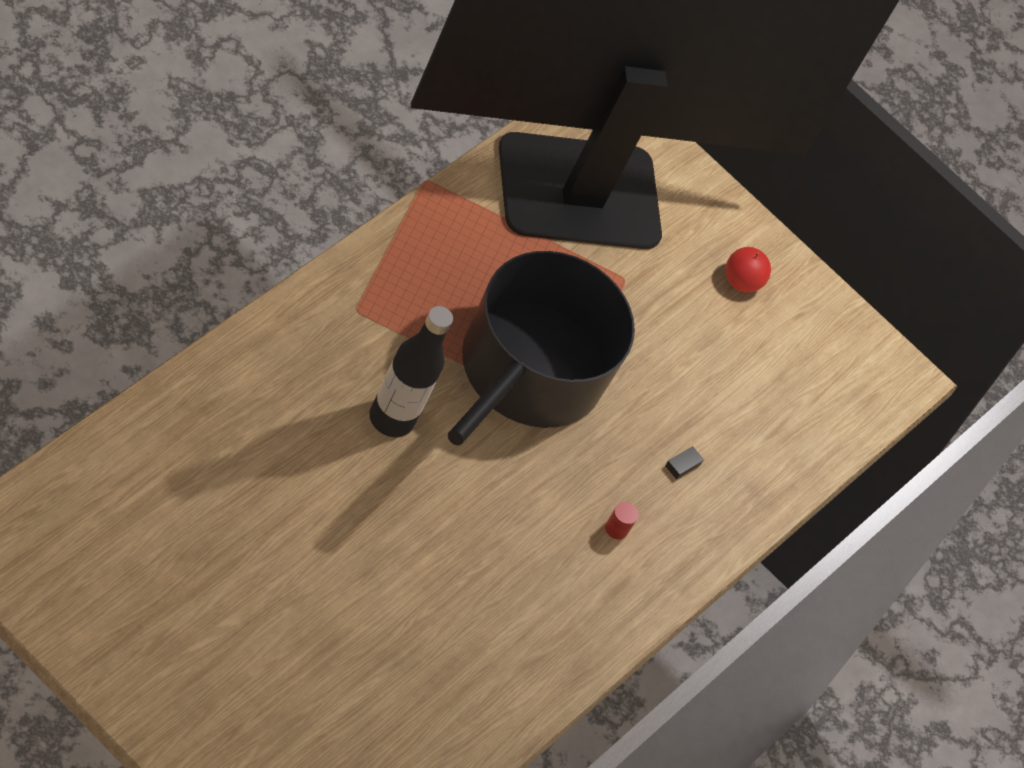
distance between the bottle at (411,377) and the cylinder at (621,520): 0.33m
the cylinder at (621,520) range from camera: 4.01m
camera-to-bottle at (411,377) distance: 3.92m
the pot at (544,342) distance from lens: 4.17m
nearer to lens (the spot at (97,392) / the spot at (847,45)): the spot at (847,45)
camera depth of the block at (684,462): 4.12m
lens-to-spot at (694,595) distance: 4.03m
